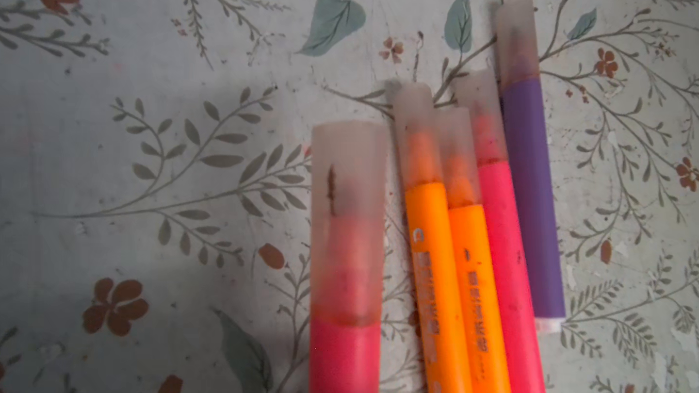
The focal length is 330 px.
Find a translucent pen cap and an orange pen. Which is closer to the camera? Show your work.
Translucent pen cap: at (514, 19), depth ≈ 14.5 cm
Orange pen: at (421, 169), depth ≈ 12.0 cm
Depths: 12.0 < 14.5
Closer: orange pen
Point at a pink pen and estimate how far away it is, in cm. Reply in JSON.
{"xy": [476, 88], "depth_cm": 13.2}
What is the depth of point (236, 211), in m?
0.110
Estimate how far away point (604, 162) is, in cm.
16.2
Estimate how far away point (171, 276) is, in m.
0.103
